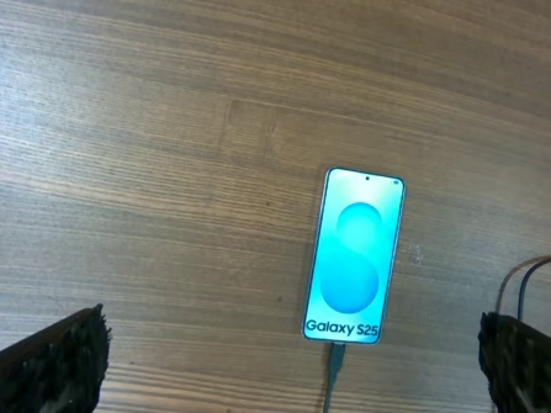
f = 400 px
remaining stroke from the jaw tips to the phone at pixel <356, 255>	211 millimetres
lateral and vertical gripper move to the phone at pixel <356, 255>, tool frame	47 millimetres to the right, 126 millimetres down
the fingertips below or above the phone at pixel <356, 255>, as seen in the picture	below
